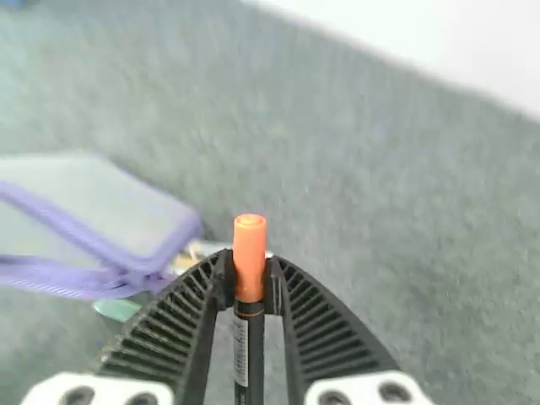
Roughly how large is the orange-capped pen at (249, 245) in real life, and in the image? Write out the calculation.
Actual span: about 3.0 cm
Endpoints: (249, 213), (249, 302)
Apparent span = 302 - 213 = 89 px
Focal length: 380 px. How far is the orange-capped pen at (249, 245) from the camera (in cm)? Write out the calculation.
Distance = focal length * actual span / apparent span = 380 * 3.0 / 89 = 12.8 cm
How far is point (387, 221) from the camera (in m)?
0.389
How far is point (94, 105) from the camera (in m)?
0.405
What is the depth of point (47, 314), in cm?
32.4
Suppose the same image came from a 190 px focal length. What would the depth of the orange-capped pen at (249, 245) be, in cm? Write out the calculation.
Distance = focal length * actual span / apparent span = 190 * 3.0 / 89 = 6.4 cm
